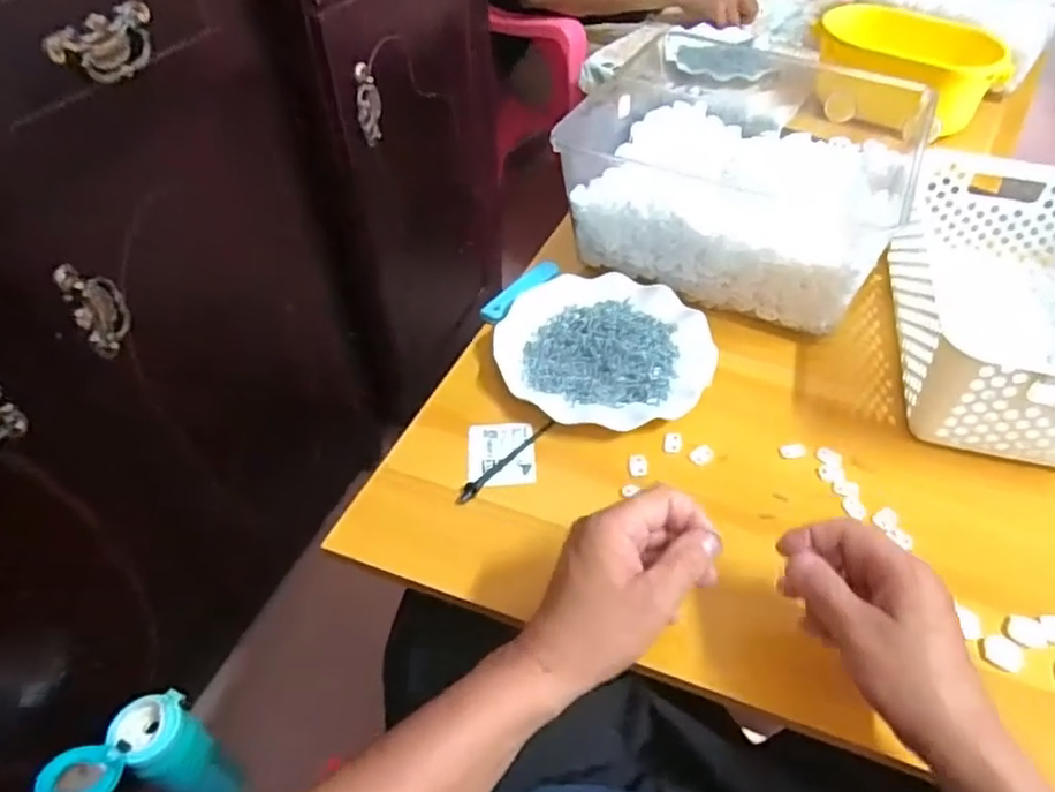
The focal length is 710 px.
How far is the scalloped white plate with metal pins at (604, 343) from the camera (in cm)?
61.8
